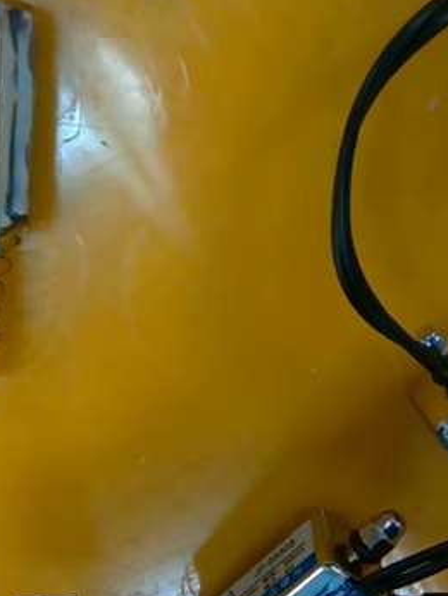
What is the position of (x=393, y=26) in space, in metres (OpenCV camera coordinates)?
(0.023, -0.036, 0.090)

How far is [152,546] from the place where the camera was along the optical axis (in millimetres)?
113

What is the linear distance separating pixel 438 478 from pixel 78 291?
6.5 cm

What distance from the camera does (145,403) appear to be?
10.5cm

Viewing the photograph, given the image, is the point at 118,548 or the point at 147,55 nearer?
the point at 147,55

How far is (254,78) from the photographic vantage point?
9.1cm

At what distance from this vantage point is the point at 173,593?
11.6 cm

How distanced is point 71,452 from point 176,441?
0.65 inches

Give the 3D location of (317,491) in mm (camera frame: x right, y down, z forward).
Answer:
(15, 32, 110)

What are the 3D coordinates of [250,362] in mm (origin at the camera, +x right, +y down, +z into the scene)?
(4, 10, 103)

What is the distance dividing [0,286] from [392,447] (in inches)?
2.56

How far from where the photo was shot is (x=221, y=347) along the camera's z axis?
10.2cm

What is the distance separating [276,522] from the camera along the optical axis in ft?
0.367

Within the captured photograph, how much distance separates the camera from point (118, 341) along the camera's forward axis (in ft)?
0.334

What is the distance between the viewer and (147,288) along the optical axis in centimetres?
10.0

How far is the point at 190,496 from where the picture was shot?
0.361 ft

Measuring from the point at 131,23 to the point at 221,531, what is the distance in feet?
0.260

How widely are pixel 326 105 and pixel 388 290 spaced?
1.12 inches

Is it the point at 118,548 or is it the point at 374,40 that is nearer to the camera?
the point at 374,40

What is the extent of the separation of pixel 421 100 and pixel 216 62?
0.094 feet
